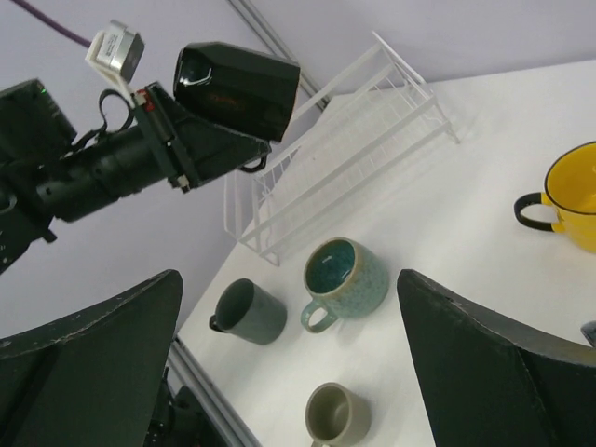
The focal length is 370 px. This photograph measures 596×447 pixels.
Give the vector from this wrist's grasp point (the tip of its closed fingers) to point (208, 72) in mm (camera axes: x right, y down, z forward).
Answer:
(-76, -156, 172)

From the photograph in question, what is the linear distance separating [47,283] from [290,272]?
0.478 meters

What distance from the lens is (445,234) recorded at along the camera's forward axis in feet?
1.676

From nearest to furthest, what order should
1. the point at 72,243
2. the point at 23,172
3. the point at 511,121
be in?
1. the point at 23,172
2. the point at 511,121
3. the point at 72,243

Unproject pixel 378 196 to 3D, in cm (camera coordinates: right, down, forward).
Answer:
(14.2, -5.2, 64.1)

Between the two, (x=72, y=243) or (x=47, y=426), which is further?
(x=72, y=243)

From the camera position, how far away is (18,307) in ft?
2.252

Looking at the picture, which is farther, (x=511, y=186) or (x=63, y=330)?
(x=511, y=186)

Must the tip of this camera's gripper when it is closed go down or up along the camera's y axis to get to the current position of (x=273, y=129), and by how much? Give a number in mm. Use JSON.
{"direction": "up", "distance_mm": 114}

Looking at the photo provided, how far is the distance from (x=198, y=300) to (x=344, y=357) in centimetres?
49.6

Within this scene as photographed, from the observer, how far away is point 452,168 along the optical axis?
569 millimetres

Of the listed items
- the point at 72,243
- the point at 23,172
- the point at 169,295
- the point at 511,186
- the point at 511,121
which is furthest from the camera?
the point at 72,243

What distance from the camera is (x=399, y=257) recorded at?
541 millimetres

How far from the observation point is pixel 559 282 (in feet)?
1.269

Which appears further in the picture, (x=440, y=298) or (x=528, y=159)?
(x=528, y=159)

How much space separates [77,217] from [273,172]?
60.1cm

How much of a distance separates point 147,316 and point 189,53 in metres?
0.280

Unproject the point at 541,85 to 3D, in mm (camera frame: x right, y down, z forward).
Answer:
(366, -212, 542)

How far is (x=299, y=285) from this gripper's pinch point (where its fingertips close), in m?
0.506

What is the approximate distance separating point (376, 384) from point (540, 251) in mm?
251

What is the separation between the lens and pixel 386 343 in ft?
1.569

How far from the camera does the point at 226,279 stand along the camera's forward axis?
808mm

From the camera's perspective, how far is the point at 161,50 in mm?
750

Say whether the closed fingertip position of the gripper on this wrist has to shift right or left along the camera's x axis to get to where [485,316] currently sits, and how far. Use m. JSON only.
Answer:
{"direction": "right", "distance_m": 0.053}

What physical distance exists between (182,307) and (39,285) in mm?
295

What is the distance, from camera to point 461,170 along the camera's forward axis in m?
0.553

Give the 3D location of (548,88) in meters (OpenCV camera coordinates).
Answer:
(0.369, -0.204, 0.532)
